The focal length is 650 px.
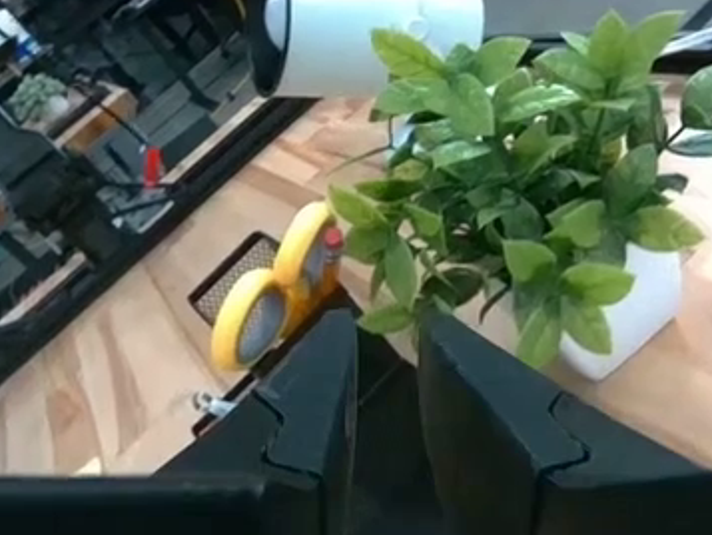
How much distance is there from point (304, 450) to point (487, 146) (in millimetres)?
166

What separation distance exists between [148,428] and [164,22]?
3998 millimetres

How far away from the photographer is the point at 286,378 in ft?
0.262

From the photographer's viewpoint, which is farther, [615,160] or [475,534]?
[615,160]

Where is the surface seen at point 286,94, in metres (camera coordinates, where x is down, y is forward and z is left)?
(-0.119, 0.442, 0.048)

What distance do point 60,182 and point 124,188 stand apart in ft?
0.283

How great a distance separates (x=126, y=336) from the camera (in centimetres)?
60.3

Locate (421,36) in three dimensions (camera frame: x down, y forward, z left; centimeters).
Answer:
(-15.5, 43.0, -4.4)

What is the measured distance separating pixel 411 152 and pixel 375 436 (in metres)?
0.152

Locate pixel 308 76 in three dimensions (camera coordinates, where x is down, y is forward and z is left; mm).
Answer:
(-127, 428, 32)

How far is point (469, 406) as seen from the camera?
82 millimetres

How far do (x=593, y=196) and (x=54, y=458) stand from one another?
18.50 inches

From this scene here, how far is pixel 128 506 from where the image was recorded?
34mm

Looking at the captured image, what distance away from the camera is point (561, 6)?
2.582m

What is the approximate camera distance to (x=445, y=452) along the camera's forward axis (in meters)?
0.093

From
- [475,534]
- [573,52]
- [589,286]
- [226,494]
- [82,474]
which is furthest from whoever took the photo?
[82,474]

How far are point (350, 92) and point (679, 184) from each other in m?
0.281

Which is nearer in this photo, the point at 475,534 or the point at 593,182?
the point at 475,534

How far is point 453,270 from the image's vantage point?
9.53 inches

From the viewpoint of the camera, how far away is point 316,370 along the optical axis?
0.268ft

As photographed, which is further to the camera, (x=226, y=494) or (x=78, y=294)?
(x=78, y=294)

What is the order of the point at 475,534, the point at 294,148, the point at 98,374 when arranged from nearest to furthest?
the point at 475,534 < the point at 98,374 < the point at 294,148

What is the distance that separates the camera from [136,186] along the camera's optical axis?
743 millimetres
